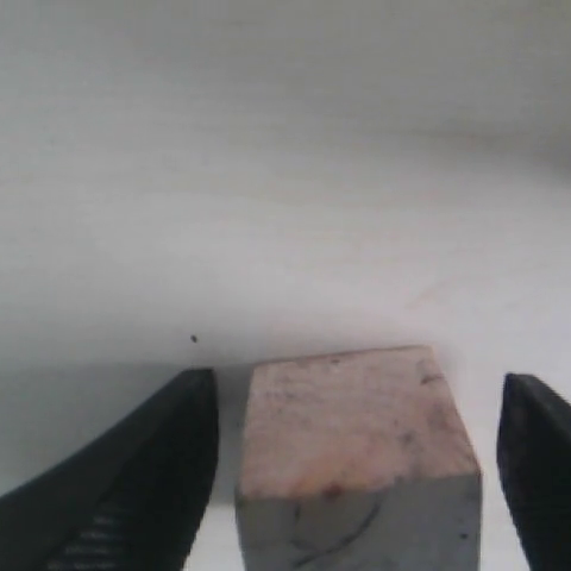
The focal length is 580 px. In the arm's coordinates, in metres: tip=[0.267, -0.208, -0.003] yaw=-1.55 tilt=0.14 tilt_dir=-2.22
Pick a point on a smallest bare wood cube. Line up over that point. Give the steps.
Smallest bare wood cube: at (359, 475)
Spot straight below the gripper: (367, 415)
Error right in the image ≈ -0.004 m
Error up in the image ≈ 0.010 m (measured in the arm's xy plane; from this camera angle, the point appears below the landing spot)
Image right, in the arm's axes = (cos(yaw), sin(yaw)) = (cos(-1.55), sin(-1.55)) = (0.021, -1.000)
Image up, in the arm's axes = (-sin(yaw), cos(yaw)) = (1.000, 0.021)
Move = error right × image right + error up × image up = -0.004 × (0.021, -1.000) + 0.010 × (1.000, 0.021) = (0.010, 0.004) m
Goal = tip + move = (0.267, -0.208) + (0.010, 0.004) = (0.277, -0.204) m
Distance to move = √(0.010² + 0.004²) = 0.011 m
Already lined up (within 0.02 m)? 0.011 < 0.02, so yes
